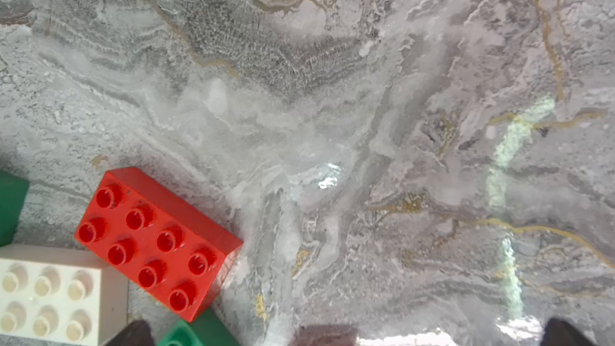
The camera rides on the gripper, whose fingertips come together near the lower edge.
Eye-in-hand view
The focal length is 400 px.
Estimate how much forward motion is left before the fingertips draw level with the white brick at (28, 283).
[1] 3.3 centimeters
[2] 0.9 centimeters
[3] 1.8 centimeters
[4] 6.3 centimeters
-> 4
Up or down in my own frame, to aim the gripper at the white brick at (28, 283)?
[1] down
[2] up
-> 1
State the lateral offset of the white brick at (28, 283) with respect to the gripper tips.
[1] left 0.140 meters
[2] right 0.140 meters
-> 1
